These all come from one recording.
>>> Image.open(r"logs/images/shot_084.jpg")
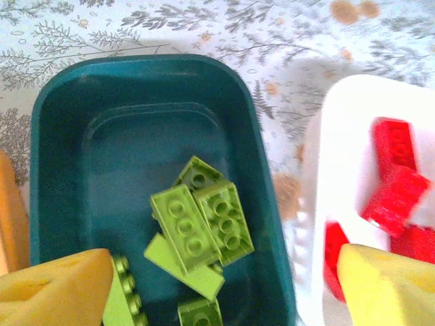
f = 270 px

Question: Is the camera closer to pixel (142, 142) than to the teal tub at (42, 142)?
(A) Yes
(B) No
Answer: (B) No

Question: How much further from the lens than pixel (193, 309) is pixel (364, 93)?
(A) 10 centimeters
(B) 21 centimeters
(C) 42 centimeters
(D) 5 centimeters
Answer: (D) 5 centimeters

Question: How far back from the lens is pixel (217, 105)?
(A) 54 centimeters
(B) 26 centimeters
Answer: (B) 26 centimeters

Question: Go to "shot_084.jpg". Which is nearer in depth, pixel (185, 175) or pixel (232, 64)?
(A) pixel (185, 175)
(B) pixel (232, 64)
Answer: (A) pixel (185, 175)

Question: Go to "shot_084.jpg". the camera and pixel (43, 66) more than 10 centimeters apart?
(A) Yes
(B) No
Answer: (A) Yes

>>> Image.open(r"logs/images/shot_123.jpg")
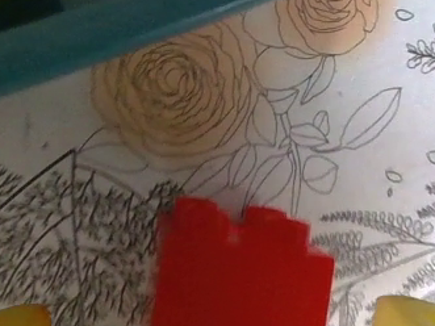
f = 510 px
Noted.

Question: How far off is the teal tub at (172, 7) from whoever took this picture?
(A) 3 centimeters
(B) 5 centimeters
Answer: (B) 5 centimeters

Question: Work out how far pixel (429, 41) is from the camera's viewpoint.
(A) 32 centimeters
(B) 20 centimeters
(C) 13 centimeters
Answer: (C) 13 centimeters

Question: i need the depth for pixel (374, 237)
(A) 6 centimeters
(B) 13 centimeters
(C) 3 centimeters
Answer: (B) 13 centimeters

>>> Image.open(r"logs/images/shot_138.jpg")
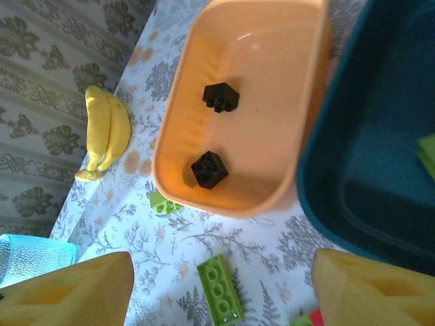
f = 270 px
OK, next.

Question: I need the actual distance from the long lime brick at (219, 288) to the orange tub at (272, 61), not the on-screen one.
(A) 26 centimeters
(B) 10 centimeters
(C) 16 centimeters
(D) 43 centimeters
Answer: (A) 26 centimeters

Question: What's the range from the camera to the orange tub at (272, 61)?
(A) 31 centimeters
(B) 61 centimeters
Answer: (A) 31 centimeters

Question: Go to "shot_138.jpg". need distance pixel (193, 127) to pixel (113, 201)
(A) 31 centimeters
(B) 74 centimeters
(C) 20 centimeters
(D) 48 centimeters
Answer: (C) 20 centimeters

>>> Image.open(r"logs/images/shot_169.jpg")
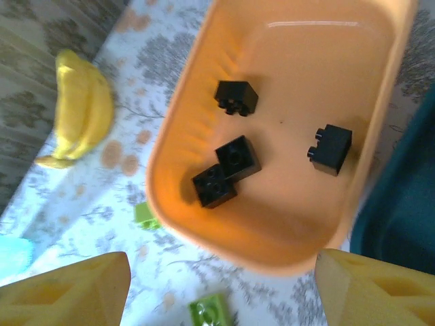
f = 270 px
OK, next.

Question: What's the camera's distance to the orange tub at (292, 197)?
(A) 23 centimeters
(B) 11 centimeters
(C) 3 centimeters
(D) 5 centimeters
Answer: (A) 23 centimeters

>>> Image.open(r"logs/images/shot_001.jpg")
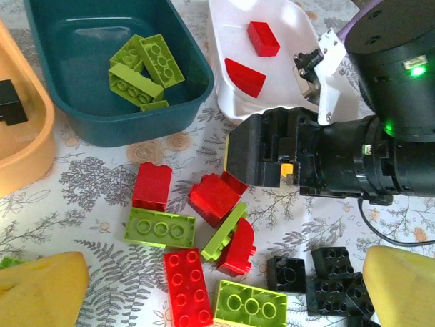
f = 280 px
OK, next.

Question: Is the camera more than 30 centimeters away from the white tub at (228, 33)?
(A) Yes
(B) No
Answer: (A) Yes

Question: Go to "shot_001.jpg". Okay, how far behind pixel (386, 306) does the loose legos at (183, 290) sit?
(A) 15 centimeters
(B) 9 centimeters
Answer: (A) 15 centimeters

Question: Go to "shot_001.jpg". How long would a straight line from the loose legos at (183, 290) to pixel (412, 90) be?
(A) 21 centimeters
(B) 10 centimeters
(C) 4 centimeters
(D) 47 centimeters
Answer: (A) 21 centimeters

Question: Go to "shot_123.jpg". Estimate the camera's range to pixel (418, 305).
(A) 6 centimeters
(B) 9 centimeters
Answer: (B) 9 centimeters

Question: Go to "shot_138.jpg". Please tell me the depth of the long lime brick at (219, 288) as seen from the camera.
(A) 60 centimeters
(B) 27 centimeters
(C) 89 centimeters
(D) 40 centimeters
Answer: (B) 27 centimeters

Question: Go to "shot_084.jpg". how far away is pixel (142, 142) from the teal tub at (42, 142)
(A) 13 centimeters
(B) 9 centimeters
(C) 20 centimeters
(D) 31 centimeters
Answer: (B) 9 centimeters

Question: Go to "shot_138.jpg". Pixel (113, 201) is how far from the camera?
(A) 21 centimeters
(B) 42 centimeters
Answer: (B) 42 centimeters

